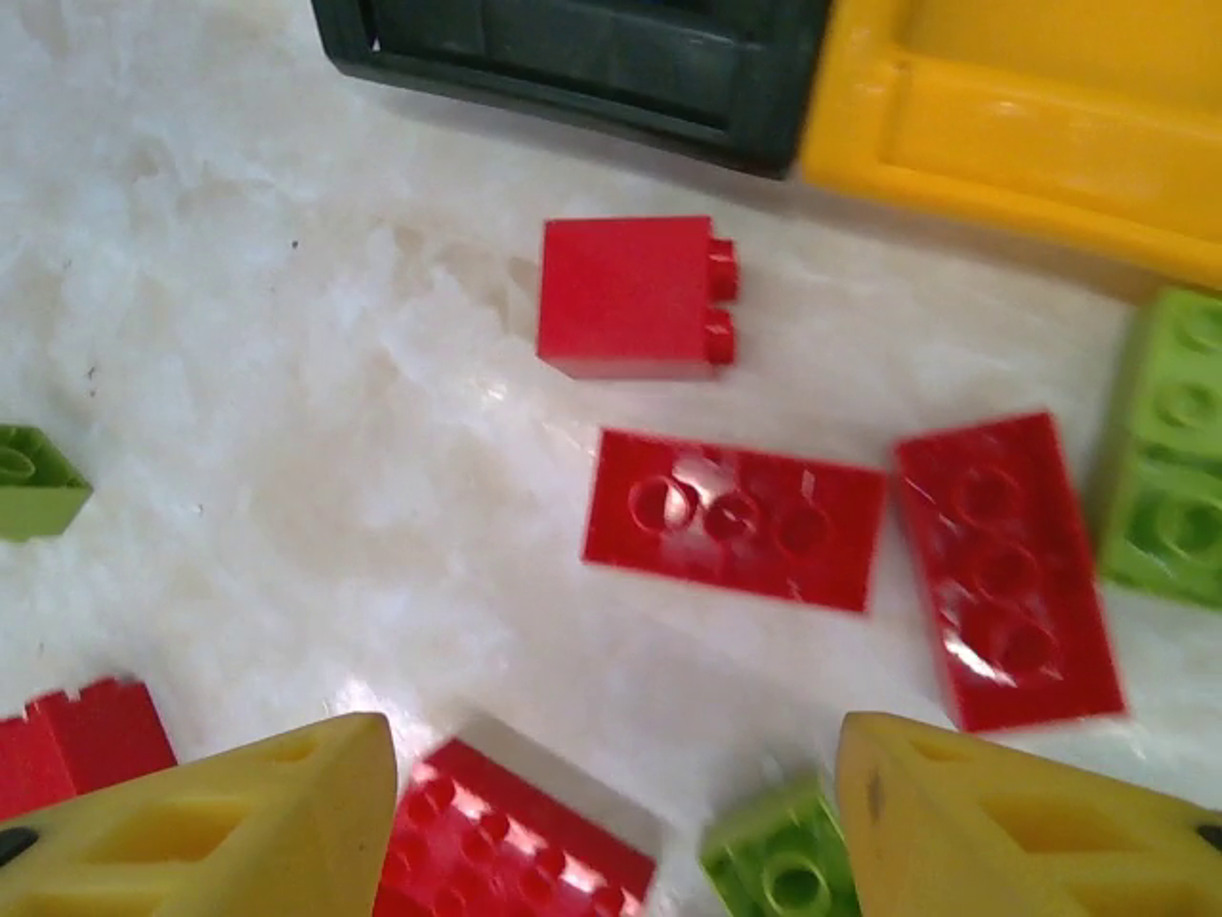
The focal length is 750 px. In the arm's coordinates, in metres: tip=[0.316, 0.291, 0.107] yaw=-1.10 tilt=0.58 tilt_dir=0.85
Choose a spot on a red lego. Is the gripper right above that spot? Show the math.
Red lego: pixel (986, 495)
Spot straight below the gripper: (705, 640)
Error right in the image ≈ 0.062 m
Error up in the image ≈ 0.034 m
Image right, in the arm's axes = (cos(yaw), sin(yaw)) = (cos(-1.10), sin(-1.10)) = (0.454, -0.891)
Image up, in the arm's axes = (-sin(yaw), cos(yaw)) = (0.891, 0.454)
Move = error right * image right + error up * image up = 0.062 * (0.454, -0.891) + 0.034 * (0.891, 0.454) = (0.058, -0.040) m
Goal = tip + move = (0.316, 0.291) + (0.058, -0.040) = (0.374, 0.251) m
Distance to move = sqrt(0.058^2 + (-0.040)^2) = 0.070 m
Lined up (within 0.02 m)? 0.070 >= 0.02, so no
